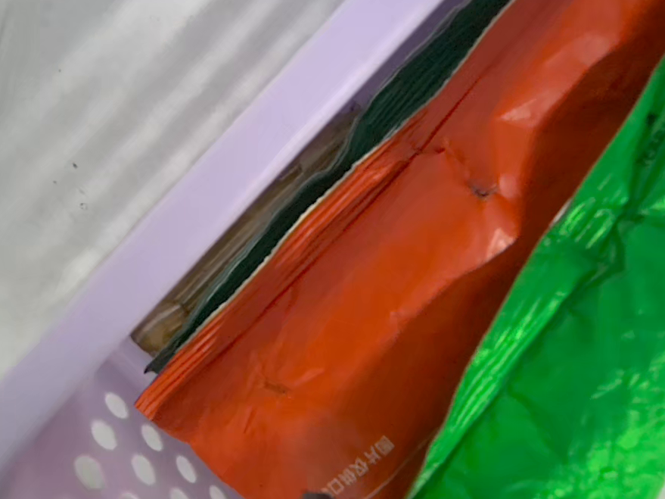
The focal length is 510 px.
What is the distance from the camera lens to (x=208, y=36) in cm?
14.6

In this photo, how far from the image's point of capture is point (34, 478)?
0.095 metres

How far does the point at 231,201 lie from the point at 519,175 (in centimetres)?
7.0

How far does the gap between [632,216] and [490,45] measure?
0.048 m

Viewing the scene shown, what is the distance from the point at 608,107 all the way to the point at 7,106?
156 millimetres

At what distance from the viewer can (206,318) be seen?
0.139m

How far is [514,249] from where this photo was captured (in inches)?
4.89

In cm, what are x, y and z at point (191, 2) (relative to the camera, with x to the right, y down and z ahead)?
(-4.1, -6.8, 14.3)

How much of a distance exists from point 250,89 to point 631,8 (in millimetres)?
92

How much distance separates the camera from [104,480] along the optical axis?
0.376ft

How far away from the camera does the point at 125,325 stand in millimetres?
82

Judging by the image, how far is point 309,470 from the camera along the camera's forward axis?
5.09 inches

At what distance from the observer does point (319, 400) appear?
12.6 centimetres

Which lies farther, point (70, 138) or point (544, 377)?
point (70, 138)

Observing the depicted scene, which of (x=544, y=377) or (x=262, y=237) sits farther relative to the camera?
(x=262, y=237)

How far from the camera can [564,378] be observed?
0.382ft

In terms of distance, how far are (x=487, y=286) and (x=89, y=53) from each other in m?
0.123

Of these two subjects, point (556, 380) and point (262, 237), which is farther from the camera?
point (262, 237)

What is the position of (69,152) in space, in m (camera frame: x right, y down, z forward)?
(-0.080, -0.028, 0.142)

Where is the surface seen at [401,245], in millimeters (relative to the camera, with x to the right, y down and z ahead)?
(15, -1, 125)
